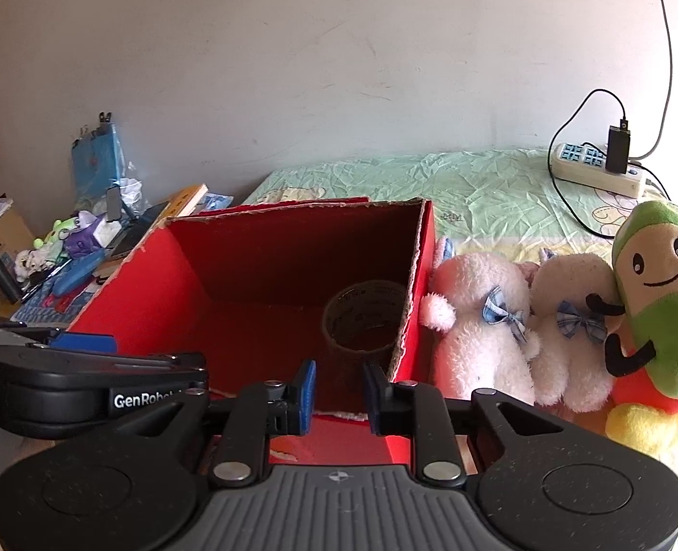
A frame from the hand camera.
Question: Estimate the camera's range to the surface at x=314, y=3. [inches] A rough figure will do. Reply in plain English.
Answer: The surface at x=314, y=3 sits 17 inches from the camera.

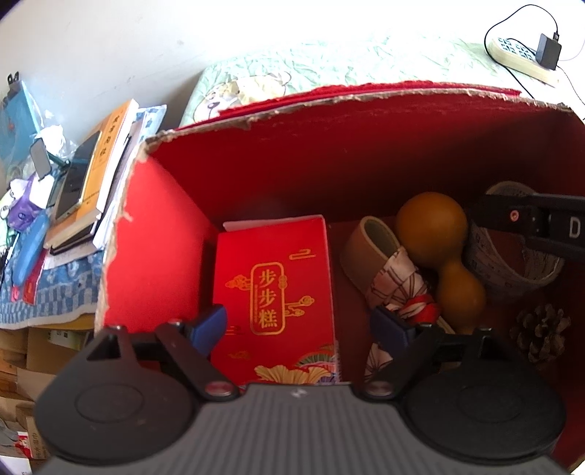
Question: Estimate the camera's range to the surface at x=299, y=186. [inches] A rough figure will do. Reply in plain English.
Answer: The surface at x=299, y=186 sits 7 inches from the camera.

